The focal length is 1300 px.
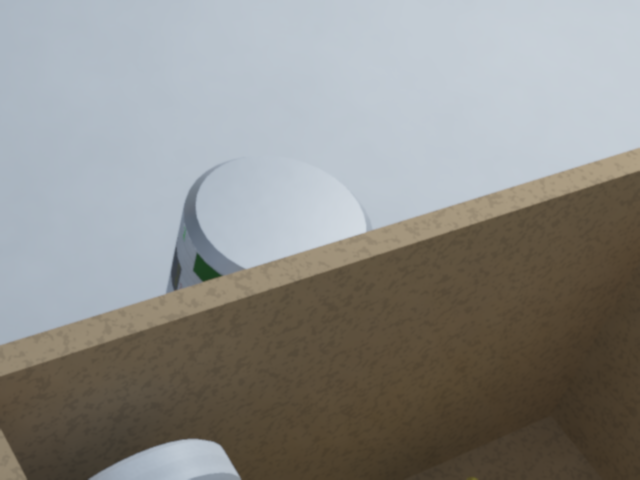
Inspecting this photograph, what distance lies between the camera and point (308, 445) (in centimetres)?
47.8

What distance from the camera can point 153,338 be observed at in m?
0.370

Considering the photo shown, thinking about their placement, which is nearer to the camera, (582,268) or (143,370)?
(143,370)

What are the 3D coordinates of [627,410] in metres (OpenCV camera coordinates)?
(0.131, 0.072, 0.553)

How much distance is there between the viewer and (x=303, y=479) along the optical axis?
498 millimetres

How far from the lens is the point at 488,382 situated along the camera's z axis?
529 mm

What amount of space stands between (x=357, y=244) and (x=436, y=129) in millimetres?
333

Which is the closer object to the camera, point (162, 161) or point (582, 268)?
point (582, 268)

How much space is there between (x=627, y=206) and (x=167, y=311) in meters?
0.194

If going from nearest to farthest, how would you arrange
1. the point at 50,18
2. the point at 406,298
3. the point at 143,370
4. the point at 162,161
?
the point at 143,370, the point at 406,298, the point at 162,161, the point at 50,18

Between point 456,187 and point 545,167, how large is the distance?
0.200 ft

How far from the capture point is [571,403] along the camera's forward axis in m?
0.583

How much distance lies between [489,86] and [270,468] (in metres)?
0.361

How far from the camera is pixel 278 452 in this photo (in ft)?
1.537

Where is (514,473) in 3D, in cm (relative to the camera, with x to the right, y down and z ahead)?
(8.5, 10.2, 57.0)

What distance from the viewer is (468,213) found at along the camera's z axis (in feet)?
1.405

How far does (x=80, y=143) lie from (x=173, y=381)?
0.291 metres

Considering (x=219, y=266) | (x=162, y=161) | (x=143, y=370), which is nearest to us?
(x=143, y=370)

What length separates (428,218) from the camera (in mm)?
422

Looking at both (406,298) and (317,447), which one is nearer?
(406,298)

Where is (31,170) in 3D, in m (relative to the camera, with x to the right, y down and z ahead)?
(-0.141, -0.034, 0.638)

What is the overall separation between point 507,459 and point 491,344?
0.093m

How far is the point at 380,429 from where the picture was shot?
0.503m
